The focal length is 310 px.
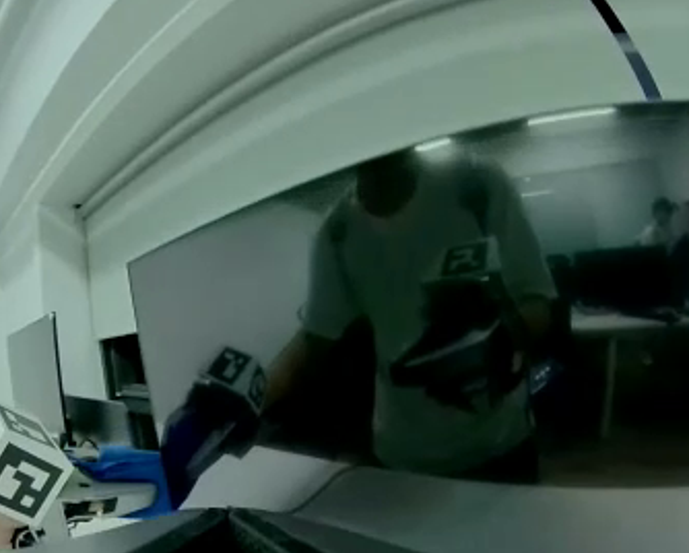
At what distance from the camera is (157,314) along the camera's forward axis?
10.63 inches

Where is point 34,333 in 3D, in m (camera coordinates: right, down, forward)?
(-0.728, 0.094, 0.496)

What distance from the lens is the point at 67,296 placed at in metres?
0.980

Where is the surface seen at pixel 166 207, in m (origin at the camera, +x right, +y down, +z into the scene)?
(-0.543, -0.248, 0.902)

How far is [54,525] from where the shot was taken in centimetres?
12.1

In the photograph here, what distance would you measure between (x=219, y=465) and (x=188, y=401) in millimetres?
70

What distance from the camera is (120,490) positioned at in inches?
7.63

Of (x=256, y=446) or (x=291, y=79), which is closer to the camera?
(x=256, y=446)

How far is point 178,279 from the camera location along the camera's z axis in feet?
0.847

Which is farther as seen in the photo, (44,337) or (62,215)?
(62,215)

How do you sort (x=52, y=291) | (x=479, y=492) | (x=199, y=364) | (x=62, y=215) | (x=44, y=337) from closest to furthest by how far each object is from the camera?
(x=479, y=492) < (x=199, y=364) < (x=44, y=337) < (x=52, y=291) < (x=62, y=215)

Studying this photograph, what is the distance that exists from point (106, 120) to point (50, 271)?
0.710 metres

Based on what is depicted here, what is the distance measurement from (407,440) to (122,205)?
1.247m

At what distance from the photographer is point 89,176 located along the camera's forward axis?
37.47 inches

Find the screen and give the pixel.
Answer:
(555, 304)

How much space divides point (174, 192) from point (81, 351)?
2.659ft

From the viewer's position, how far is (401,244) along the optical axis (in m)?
0.191

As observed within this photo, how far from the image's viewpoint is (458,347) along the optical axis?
176 millimetres
